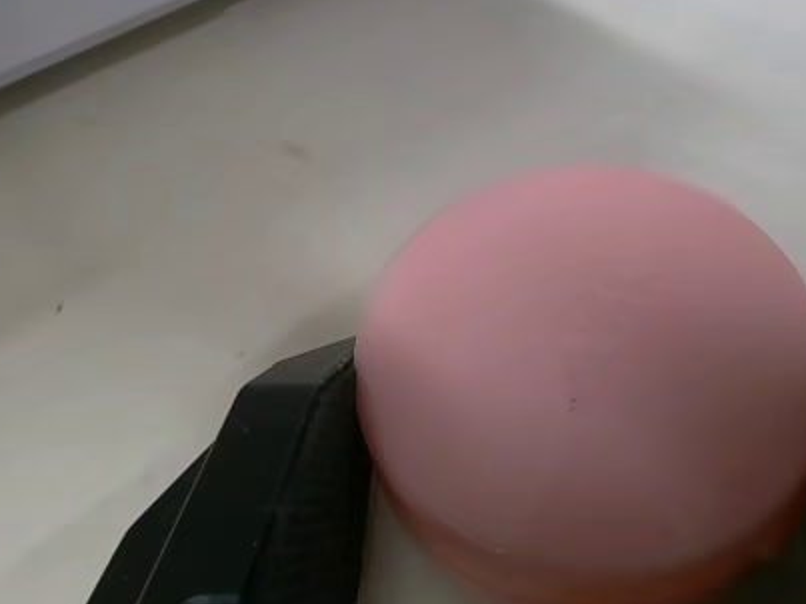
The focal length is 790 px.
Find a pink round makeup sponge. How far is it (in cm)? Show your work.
Position in the image: (595, 379)
Opposite edges: (394, 504), (799, 278)
Size in pixels = sqrt((799 - 394)^2 + (504 - 278)^2) = 464 px
True size: about 4.8 cm
Distance = focal length * true size / size in pixels = 790 * 4.8 / 464 = 8.2 cm
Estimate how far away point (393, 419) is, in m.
0.08
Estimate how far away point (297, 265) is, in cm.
11.2
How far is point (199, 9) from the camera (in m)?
0.15
